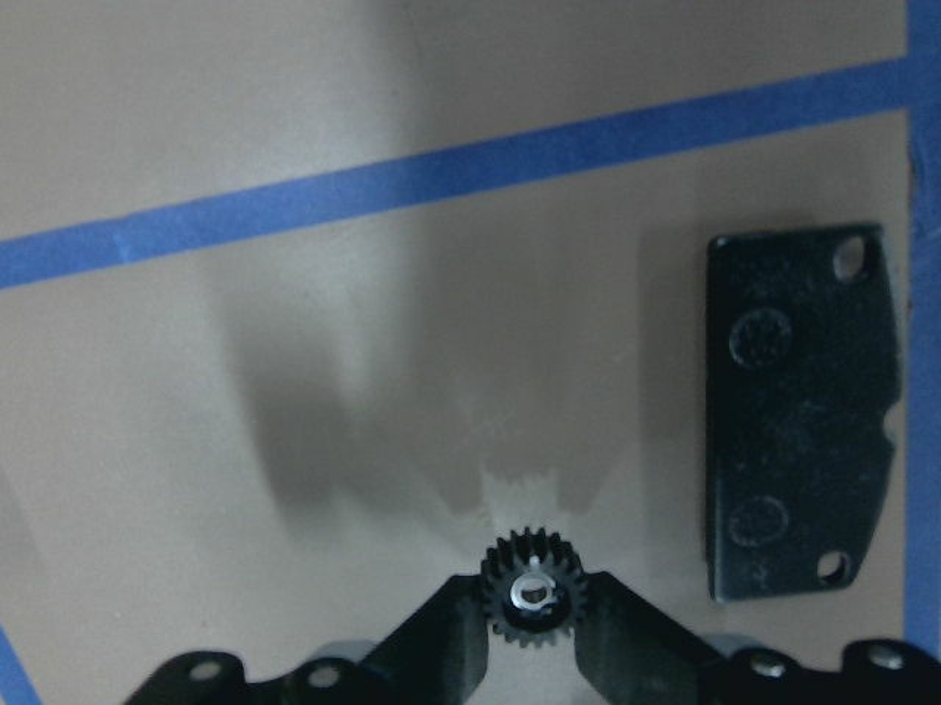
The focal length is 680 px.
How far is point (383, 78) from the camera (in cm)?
13.5
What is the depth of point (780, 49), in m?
0.14
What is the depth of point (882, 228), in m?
0.14
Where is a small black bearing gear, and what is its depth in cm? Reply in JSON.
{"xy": [531, 573], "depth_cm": 13.9}
